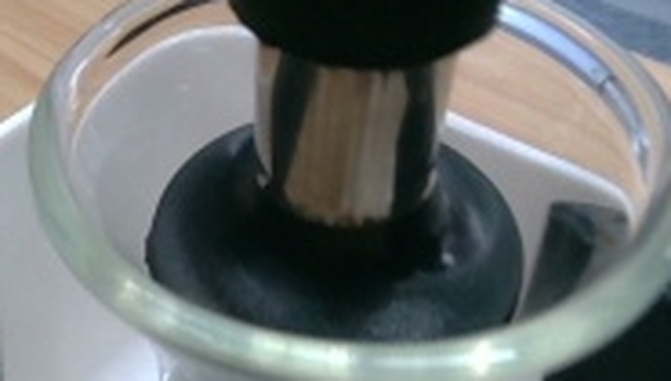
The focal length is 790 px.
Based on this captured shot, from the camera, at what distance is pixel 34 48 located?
0.319 m

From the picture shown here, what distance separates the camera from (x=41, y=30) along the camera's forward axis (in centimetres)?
32.9

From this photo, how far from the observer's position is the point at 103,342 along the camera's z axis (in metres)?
0.197

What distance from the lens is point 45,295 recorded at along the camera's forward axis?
171 mm

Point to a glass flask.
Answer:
[360,328]

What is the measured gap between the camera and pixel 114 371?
0.203m

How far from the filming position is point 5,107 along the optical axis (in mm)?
291

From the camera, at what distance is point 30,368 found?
0.177 meters

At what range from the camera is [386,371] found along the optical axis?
0.161 feet
